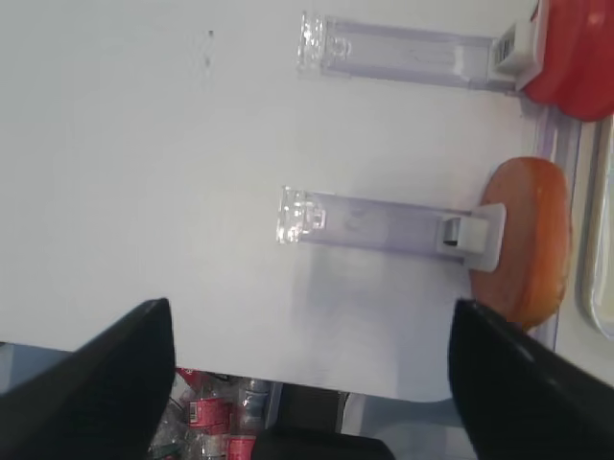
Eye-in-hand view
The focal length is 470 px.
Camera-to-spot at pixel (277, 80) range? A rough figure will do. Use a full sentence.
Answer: In camera coordinates, the spot at pixel (277, 80) has a depth of 32 centimetres.
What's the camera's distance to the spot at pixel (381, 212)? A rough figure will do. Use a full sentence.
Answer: The distance from the camera to the spot at pixel (381, 212) is 32 centimetres.
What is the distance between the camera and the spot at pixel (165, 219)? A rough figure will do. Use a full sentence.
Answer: From the viewpoint of this photo, the spot at pixel (165, 219) is 32 centimetres away.
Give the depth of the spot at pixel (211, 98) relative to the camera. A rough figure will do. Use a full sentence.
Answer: The range from the camera to the spot at pixel (211, 98) is 32 centimetres.
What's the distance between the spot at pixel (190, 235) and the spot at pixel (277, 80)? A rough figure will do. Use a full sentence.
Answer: distance from the spot at pixel (190, 235) to the spot at pixel (277, 80) is roughly 12 centimetres
